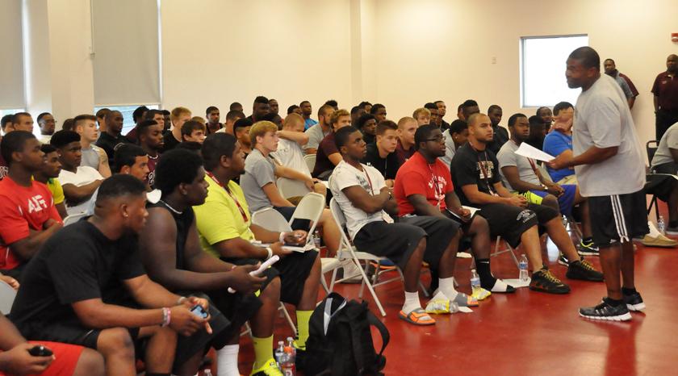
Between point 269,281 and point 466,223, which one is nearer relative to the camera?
point 269,281

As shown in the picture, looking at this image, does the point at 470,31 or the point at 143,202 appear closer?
the point at 143,202

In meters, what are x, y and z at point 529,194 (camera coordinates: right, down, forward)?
(1.64, 0.05, 6.50)

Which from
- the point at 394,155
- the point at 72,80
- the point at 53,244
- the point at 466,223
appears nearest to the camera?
the point at 53,244

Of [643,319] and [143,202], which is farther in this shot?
[643,319]

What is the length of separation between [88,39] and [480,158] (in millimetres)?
5868

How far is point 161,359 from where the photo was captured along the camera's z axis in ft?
10.3

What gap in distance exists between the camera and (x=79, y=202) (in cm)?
547

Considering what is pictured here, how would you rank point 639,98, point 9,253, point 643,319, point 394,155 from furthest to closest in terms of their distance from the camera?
point 639,98, point 394,155, point 643,319, point 9,253

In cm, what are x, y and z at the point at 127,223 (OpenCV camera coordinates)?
(-85, 14, 302)

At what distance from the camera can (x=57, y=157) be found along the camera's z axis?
4570mm

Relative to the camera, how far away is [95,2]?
987 cm

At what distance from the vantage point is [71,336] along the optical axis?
115 inches

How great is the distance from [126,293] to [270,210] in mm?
1742

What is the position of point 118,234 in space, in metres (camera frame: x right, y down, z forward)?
(-0.89, 0.19, 3.02)

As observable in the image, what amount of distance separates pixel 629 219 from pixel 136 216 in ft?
10.6

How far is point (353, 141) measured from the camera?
17.7ft

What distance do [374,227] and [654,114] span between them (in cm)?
1117

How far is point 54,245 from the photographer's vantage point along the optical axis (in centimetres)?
289

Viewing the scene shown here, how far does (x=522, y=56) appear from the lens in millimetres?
15898

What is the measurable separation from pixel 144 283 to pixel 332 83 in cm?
1262

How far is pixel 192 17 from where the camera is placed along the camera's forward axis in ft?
38.6

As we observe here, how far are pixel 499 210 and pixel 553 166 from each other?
107 cm
